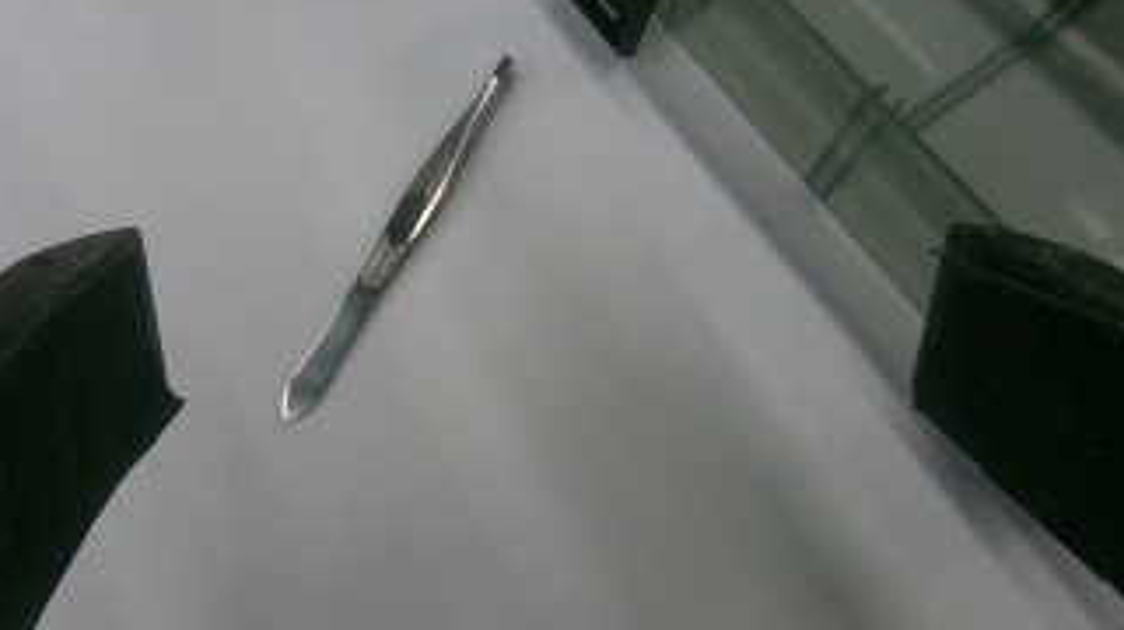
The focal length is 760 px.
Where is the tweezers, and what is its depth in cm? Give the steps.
Pixel: (397, 243)
Edges: (288, 417), (510, 60)
Size in the image = √((510 - 288)² + (417 - 60)²) = 420 px
Real size ≈ 9.0 cm
Distance from the camera = focal length · real size / size in the image = 760 · 9.0 / 420 = 16.3 cm
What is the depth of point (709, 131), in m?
0.160
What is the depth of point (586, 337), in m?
0.152
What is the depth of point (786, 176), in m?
0.155
